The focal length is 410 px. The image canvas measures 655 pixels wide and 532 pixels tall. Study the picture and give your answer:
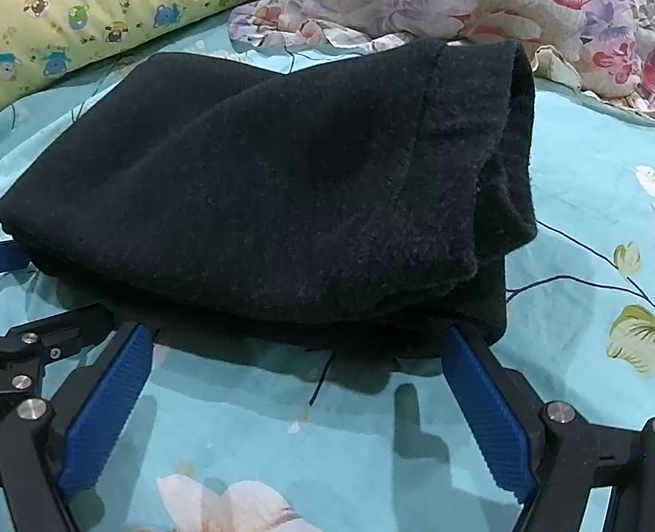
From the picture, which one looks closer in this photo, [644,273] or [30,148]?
[644,273]

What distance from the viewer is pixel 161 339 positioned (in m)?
0.172

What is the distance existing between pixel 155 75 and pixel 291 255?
0.140 meters

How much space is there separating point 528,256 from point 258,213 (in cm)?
12.3

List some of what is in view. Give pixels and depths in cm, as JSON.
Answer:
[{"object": "pants", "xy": [287, 190], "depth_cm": 14.0}]

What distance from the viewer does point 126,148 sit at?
0.173 meters

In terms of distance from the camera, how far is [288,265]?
0.134 metres

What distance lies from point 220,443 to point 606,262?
0.597 ft

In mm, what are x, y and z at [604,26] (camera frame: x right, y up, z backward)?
(221, 174, -224)

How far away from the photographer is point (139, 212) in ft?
0.501

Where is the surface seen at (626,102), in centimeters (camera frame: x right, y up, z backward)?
(24.3, 11.9, -24.3)

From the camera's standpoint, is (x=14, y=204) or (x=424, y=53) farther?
(x=14, y=204)

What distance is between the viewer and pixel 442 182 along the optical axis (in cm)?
11.4

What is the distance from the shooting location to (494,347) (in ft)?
0.491

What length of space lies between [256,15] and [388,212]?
1.295 feet

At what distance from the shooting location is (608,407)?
4.78 inches

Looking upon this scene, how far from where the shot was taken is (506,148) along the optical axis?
130mm

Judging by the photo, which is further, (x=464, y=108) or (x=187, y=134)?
(x=187, y=134)
